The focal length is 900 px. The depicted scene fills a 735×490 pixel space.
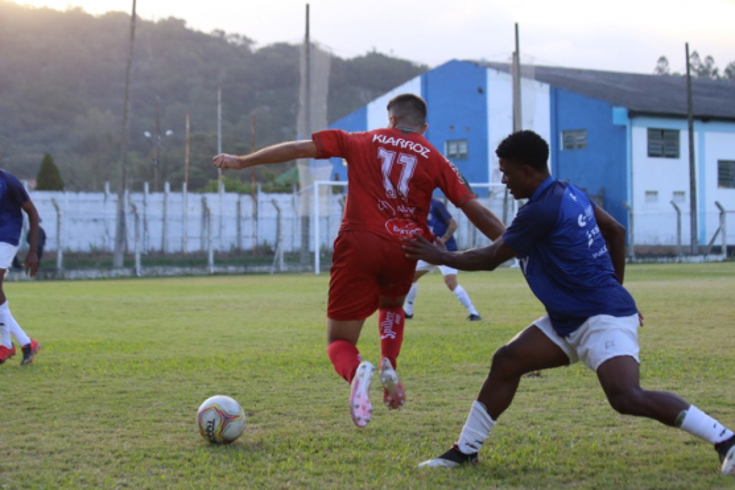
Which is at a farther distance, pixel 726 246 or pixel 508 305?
pixel 726 246

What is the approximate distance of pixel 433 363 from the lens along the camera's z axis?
8292mm

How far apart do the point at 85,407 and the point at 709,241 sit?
127 ft

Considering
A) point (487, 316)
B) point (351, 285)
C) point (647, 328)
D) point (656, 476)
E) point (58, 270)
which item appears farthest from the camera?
point (58, 270)

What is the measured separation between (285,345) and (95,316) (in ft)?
18.2

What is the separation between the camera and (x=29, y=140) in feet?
202

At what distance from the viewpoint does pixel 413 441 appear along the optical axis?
5224 millimetres

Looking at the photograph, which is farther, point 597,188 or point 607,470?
point 597,188

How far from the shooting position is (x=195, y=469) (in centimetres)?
468

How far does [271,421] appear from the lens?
5872 mm

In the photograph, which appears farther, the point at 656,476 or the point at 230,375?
the point at 230,375

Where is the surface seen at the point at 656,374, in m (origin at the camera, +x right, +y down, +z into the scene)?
(2.39, 1.07, 7.36)

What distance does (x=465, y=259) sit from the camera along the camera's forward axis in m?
4.74

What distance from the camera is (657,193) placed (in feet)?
135

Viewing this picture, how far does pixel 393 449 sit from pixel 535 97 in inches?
1531

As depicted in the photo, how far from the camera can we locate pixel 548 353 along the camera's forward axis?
15.2 ft

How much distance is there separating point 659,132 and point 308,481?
1582 inches

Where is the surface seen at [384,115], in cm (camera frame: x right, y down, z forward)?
(88, -658, 4561)

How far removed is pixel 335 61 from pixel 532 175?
3581cm

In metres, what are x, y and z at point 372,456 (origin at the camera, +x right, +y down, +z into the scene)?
(0.03, 1.15, 4.87)

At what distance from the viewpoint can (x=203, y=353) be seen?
9.37 m

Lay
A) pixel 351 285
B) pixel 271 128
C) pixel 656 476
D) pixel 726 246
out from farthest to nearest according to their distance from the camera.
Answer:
pixel 271 128, pixel 726 246, pixel 351 285, pixel 656 476

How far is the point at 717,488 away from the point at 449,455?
4.33 ft
